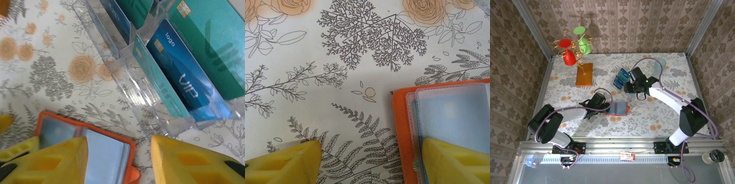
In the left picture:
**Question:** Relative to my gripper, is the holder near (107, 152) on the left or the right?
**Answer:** left

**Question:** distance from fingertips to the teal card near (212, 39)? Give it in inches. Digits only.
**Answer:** 3.8

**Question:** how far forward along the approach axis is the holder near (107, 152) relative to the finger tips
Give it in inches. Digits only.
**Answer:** 3.5

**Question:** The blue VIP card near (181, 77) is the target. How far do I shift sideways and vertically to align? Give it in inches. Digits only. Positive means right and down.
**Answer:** [+2.1, -0.5]

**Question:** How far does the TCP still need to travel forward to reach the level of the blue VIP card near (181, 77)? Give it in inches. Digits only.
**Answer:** 2.4

